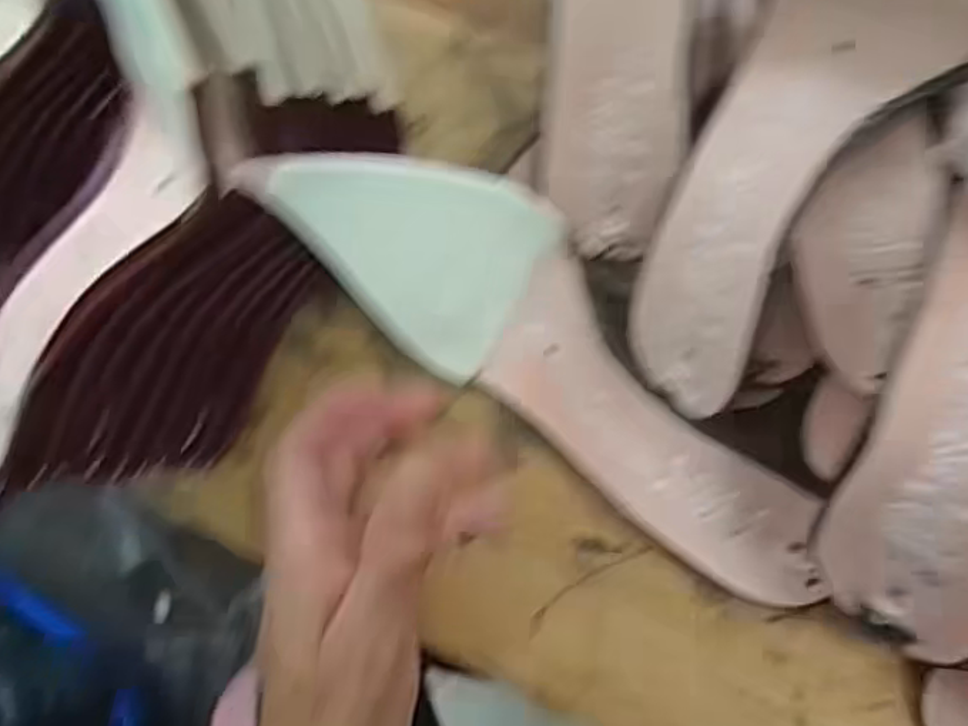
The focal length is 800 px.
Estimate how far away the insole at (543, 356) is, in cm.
27.1
